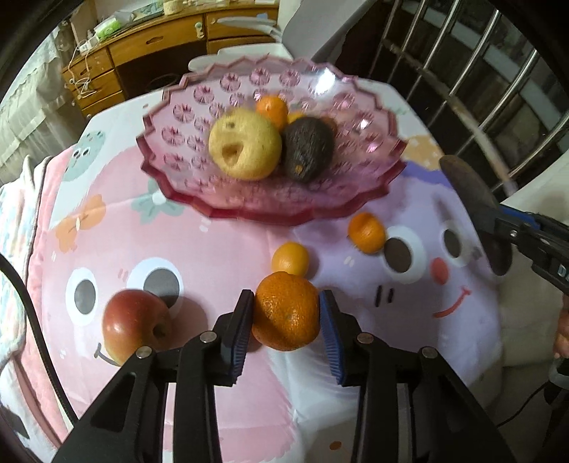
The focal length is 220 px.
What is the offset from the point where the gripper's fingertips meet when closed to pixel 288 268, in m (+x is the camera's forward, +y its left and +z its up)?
(0.044, -0.005, 0.014)

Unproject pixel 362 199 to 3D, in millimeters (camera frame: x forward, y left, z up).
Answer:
(155, -60, 32)

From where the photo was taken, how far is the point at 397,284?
204 mm

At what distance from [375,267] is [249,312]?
15.4 centimetres

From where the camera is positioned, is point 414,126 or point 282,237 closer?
point 282,237

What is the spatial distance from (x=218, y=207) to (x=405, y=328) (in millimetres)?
208

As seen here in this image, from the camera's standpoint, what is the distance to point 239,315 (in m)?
0.092

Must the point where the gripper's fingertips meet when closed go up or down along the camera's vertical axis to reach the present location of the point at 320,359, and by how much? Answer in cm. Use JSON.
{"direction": "down", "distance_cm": 7.0}

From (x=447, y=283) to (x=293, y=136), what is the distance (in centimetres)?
24.4

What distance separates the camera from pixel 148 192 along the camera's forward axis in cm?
21.8

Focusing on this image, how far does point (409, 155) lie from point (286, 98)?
0.661 feet

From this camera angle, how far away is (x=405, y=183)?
0.830ft

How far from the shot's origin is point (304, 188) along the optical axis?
8.05 inches

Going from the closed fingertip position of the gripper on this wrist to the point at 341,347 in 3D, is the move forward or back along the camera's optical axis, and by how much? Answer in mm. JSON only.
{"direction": "back", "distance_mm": 59}

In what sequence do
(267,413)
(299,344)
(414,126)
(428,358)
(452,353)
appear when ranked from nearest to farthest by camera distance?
(428,358) → (299,344) → (267,413) → (452,353) → (414,126)

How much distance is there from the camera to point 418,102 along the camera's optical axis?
1.376ft

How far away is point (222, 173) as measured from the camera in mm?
211

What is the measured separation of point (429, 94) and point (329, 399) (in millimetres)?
649

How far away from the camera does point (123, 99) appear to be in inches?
30.22

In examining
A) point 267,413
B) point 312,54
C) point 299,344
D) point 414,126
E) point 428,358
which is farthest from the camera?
point 312,54

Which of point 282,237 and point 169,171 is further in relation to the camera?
point 282,237

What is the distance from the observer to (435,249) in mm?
223

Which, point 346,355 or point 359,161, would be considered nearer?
point 346,355

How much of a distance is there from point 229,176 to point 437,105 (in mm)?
531

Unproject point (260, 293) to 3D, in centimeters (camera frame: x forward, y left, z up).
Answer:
(11.7, 1.2, -2.8)

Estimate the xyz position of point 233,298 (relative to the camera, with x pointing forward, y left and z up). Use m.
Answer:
(0.188, 0.044, -0.051)

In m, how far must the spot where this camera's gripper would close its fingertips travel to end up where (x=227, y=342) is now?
0.060
